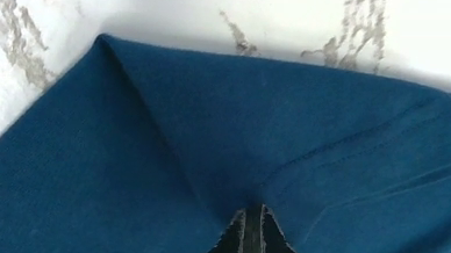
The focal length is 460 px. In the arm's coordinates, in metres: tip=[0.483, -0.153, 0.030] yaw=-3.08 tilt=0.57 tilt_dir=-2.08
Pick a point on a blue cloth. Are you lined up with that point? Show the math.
Blue cloth: pixel (120, 178)
Going straight down, the gripper lands at: (241, 203)
Offset right in the picture ≈ -0.039 m
Offset up in the picture ≈ 0.016 m
Picture right, in the arm's axes = (cos(yaw), sin(yaw)) = (cos(-3.08), sin(-3.08)) = (-0.998, -0.062)
Picture up, in the arm's axes = (-sin(yaw), cos(yaw)) = (0.062, -0.998)
Move = offset right × picture right + offset up × picture up = -0.039 × (-0.998, -0.062) + 0.016 × (0.062, -0.998) = (0.040, -0.014) m
Target = tip + move = (0.483, -0.153) + (0.040, -0.014) = (0.523, -0.167) m
Distance to move = √(0.040² + (-0.014)²) = 0.042 m
Lined up (within 0.02 m)? 0.042 ≥ 0.02, so no
